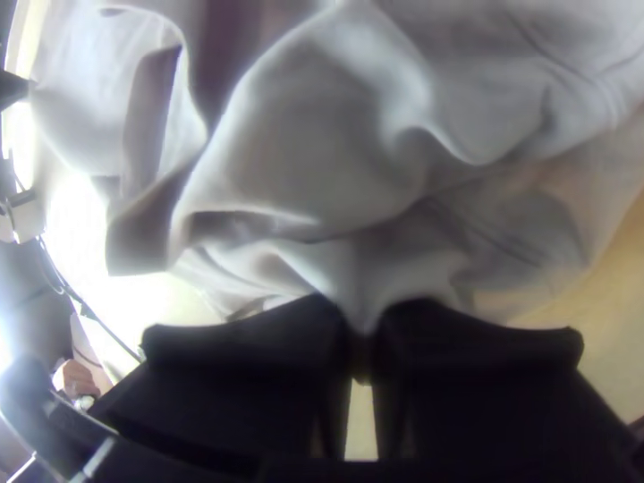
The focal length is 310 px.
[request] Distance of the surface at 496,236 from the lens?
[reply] Approximately 95 millimeters.
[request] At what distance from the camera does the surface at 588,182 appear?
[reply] Approximately 78 millimeters.
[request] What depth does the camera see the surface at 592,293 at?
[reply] Approximately 90 millimeters.
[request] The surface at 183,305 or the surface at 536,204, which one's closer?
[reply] The surface at 536,204.
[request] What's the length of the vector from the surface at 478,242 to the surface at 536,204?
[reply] Approximately 25 millimeters.
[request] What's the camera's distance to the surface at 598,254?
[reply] Approximately 83 millimeters.
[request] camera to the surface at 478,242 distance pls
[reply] Approximately 98 millimeters.
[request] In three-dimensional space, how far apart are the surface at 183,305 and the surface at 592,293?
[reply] Approximately 230 millimeters.
